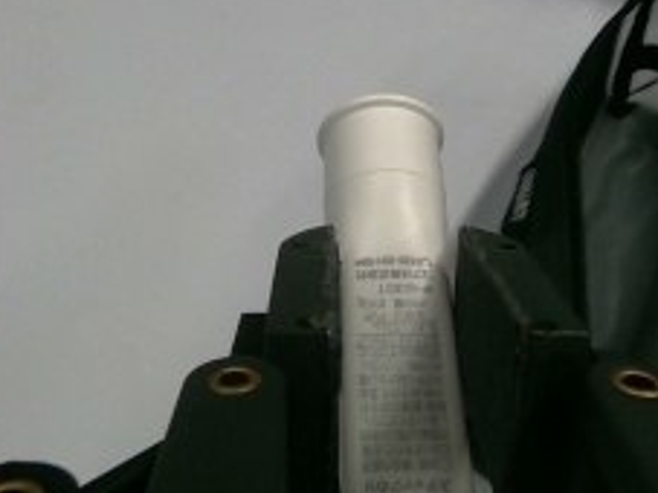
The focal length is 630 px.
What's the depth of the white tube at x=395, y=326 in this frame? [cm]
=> 10.0 cm
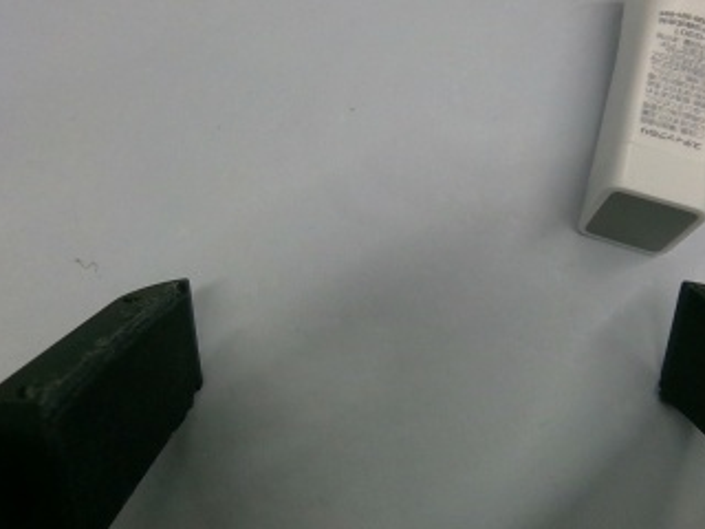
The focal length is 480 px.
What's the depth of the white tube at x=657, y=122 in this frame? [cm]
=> 9.7 cm
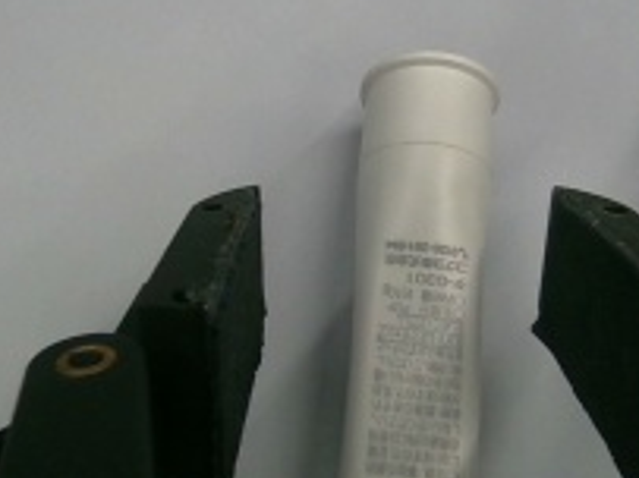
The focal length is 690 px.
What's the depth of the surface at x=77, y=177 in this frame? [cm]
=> 14.3 cm
